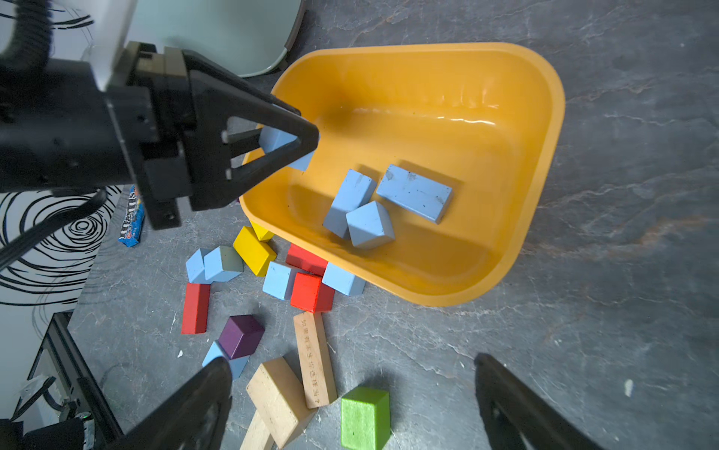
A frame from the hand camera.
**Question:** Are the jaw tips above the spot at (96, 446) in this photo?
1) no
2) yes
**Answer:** 2

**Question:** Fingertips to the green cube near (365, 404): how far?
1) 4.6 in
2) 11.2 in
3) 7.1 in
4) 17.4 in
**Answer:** 1

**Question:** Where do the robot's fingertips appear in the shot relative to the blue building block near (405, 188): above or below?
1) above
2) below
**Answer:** 2

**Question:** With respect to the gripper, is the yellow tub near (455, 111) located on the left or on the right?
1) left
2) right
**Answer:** 2

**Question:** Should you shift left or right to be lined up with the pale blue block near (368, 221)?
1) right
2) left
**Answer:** 1

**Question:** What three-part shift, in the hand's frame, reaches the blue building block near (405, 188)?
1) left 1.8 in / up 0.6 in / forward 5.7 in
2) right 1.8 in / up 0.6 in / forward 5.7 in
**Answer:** 2

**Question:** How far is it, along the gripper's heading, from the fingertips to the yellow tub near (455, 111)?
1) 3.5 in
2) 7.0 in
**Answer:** 2

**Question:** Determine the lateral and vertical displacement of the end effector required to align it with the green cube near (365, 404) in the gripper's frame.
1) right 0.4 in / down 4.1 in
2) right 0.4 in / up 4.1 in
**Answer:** 1

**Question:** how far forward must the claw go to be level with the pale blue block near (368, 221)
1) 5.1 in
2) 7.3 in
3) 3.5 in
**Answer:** 1

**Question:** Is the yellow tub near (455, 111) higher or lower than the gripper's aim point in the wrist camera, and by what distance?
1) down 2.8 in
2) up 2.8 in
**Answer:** 2

